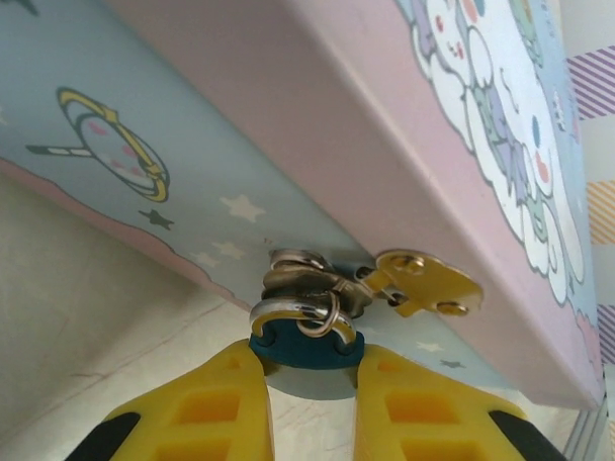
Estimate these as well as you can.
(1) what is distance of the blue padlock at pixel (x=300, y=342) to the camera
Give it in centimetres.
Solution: 8.0 cm
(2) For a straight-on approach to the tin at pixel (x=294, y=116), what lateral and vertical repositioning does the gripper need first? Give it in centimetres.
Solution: left 0.3 cm / up 6.2 cm
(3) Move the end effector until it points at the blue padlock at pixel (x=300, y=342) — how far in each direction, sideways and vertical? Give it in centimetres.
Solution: left 0.3 cm / up 1.5 cm
